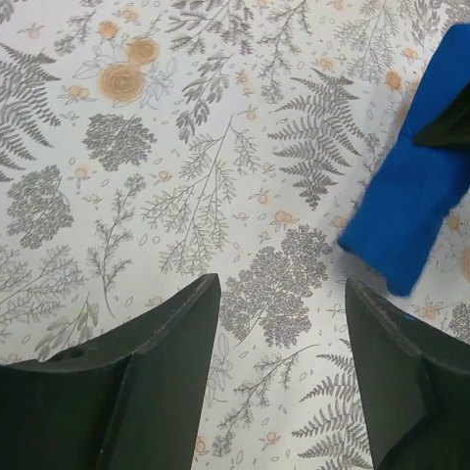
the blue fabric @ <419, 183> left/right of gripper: right
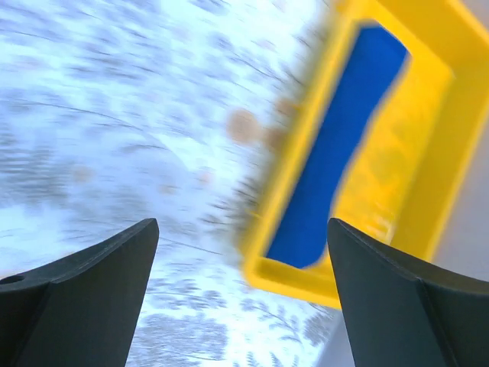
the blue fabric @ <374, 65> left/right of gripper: right
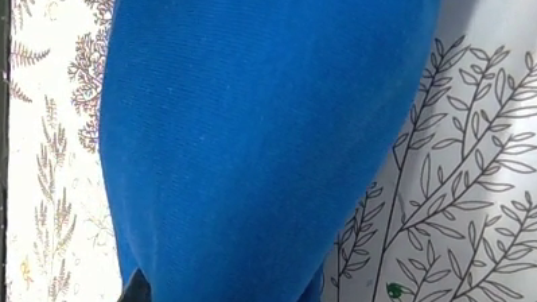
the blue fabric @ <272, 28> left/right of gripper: right
